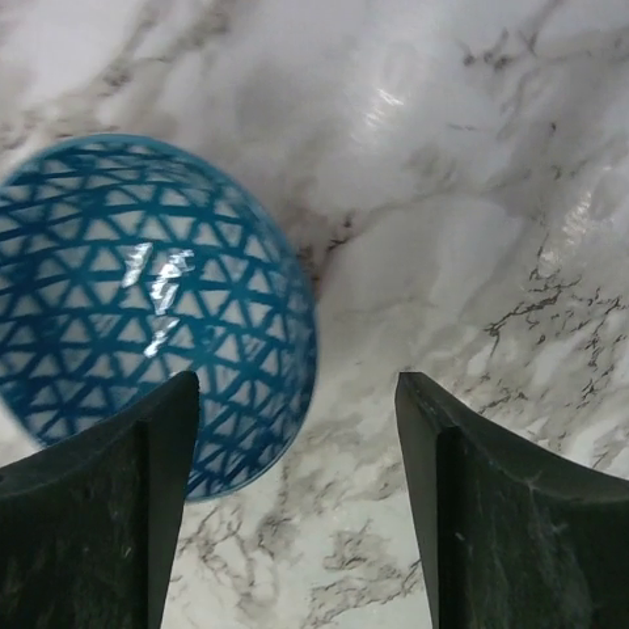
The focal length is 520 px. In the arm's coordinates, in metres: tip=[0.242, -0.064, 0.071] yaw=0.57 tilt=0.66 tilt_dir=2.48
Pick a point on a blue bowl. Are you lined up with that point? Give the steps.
Blue bowl: pixel (129, 267)
Going straight down, the gripper lands at: (337, 327)
Error right in the picture ~ -0.078 m
Error up in the picture ~ 0.024 m
Picture right, in the arm's axes = (cos(yaw), sin(yaw)) = (cos(0.57), sin(0.57)) = (0.842, 0.540)
Picture up, in the arm's axes = (-sin(yaw), cos(yaw)) = (-0.540, 0.842)
Move = error right * picture right + error up * picture up = -0.078 * (0.842, 0.540) + 0.024 * (-0.540, 0.842) = (-0.079, -0.022) m
Goal = tip + move = (0.242, -0.064) + (-0.079, -0.022) = (0.163, -0.086) m
Length of the move = sqrt((-0.079)**2 + (-0.022)**2) = 0.082 m
Lined up (within 0.02 m)? 0.082 >= 0.02, so no
